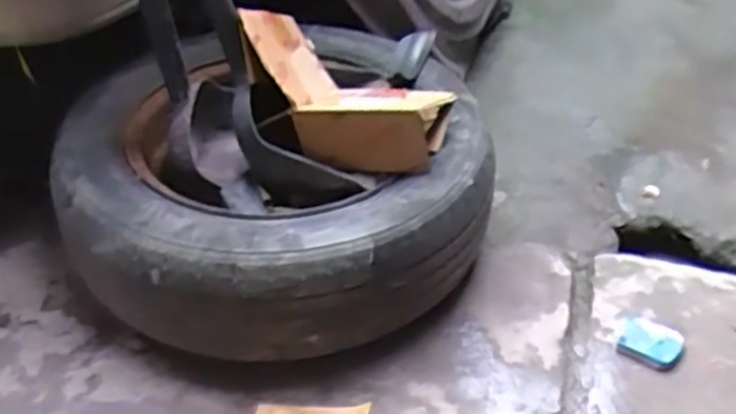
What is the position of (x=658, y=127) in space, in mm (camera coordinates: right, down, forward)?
(517, -141, 1385)

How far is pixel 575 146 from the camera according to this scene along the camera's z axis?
1347 millimetres

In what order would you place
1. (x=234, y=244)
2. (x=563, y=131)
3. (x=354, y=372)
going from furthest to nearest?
(x=563, y=131) > (x=354, y=372) > (x=234, y=244)

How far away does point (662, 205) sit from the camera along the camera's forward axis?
125.4 centimetres

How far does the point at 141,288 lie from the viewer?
90.3 centimetres

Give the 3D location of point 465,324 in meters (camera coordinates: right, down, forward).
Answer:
(0.126, 0.151, 1.006)

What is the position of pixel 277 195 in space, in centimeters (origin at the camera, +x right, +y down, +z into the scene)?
(-11.7, -1.4, 99.9)

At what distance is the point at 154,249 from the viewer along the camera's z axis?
85.9 centimetres

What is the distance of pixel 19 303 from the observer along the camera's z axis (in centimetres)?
105.9

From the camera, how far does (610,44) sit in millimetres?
1590

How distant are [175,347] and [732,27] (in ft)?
4.452

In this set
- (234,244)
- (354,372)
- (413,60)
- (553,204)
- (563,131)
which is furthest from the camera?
(563,131)

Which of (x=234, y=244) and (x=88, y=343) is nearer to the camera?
(x=234, y=244)

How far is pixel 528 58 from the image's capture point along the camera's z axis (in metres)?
1.515

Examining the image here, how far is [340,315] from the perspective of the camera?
35.22 inches

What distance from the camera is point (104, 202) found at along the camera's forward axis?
36.21 inches

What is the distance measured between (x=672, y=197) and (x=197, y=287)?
31.46 inches

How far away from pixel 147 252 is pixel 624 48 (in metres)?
1.116

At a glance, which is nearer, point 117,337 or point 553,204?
point 117,337

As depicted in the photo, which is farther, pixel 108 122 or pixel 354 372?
pixel 108 122

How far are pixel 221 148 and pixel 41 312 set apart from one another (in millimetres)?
352

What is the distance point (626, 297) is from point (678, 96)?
569mm

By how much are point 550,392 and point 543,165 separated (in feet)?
1.585
